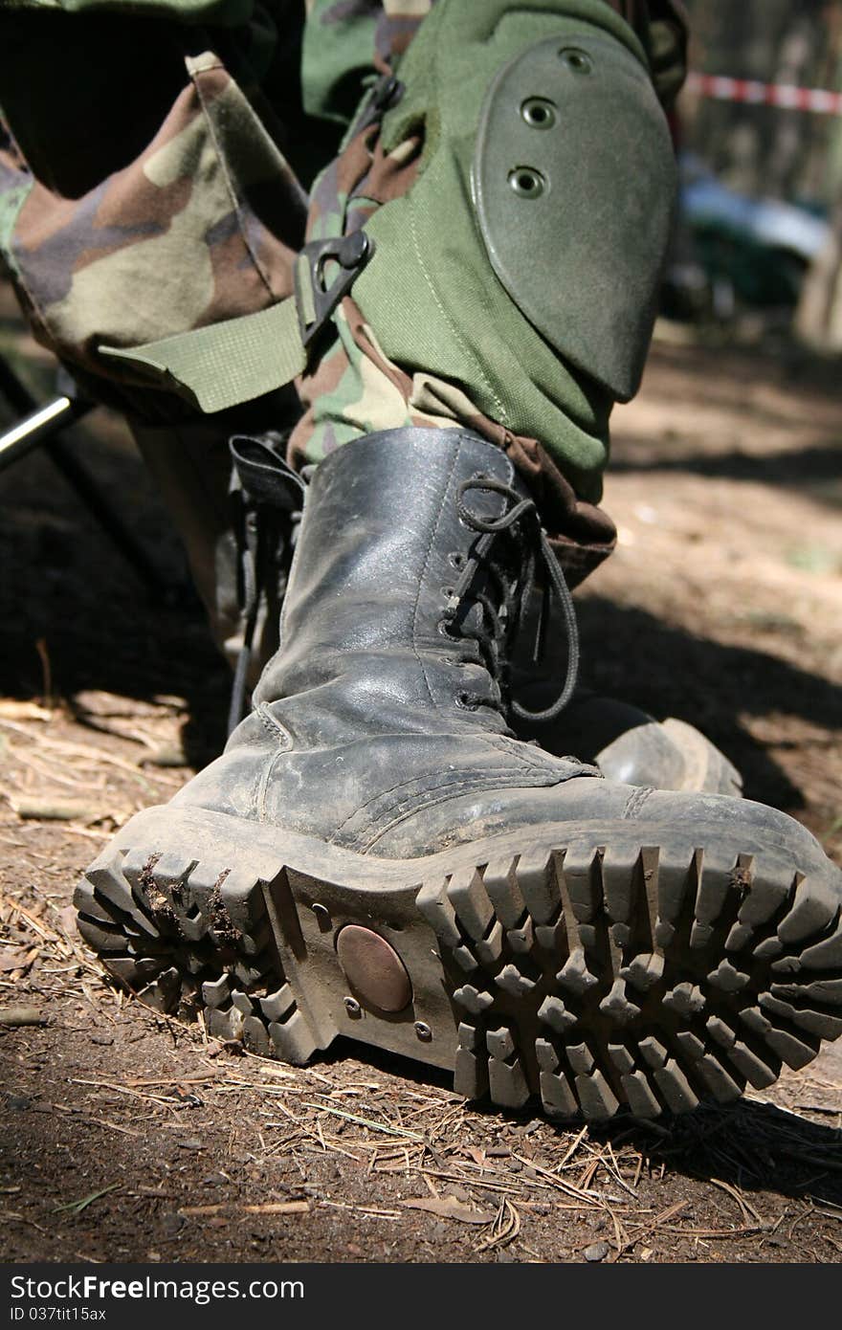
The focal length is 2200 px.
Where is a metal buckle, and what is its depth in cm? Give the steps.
Position in the image: (316, 282)
Opposite edges: (300, 340), (354, 232)
Size in pixels = √((354 - 300)² + (340 - 232)²) = 121 px
True size ≈ 5.5 cm
Depth = focal length × true size / size in pixels = 2200 × 5.5 / 121 = 100.0 cm
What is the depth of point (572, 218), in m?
0.982
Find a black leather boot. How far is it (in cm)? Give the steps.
Position in the image: (459, 839)
Opposite edges: (262, 685), (773, 1078)
Size in pixels = √((773 - 262)² + (1078 - 685)²) = 645 px
True size ≈ 25.5 cm
Depth = focal length × true size / size in pixels = 2200 × 25.5 / 645 = 87.0 cm
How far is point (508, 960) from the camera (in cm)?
82.7
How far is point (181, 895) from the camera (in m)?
0.866
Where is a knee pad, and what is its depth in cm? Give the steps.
Position in the image: (579, 200)
Opposite edges: (558, 37), (613, 396)
Size in pixels = √((613 - 558)² + (396 - 37)²) = 363 px
True size ≈ 16.4 cm
Depth = focal length × true size / size in pixels = 2200 × 16.4 / 363 = 99.4 cm
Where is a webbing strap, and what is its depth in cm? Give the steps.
Position in the image: (253, 337)
Opposite edges: (160, 387), (372, 252)
Size in pixels = √((372 - 160)² + (387 - 252)²) = 251 px
True size ≈ 11.7 cm
Depth = focal length × true size / size in pixels = 2200 × 11.7 / 251 = 102.5 cm
